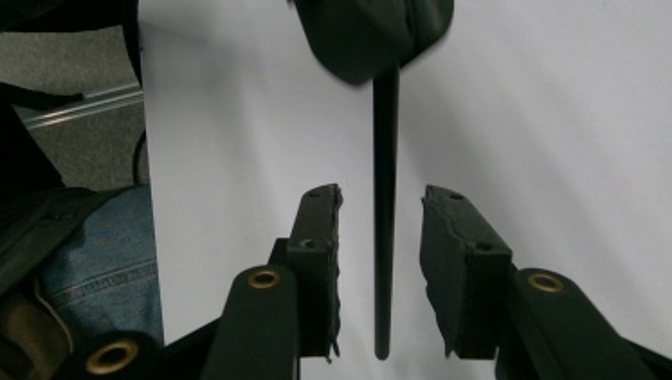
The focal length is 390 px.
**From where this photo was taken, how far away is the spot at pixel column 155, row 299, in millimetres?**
275 millimetres

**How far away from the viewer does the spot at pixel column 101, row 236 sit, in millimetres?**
298 millimetres

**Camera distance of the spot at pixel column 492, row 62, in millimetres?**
239 millimetres

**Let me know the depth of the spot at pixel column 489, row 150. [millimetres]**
209 millimetres

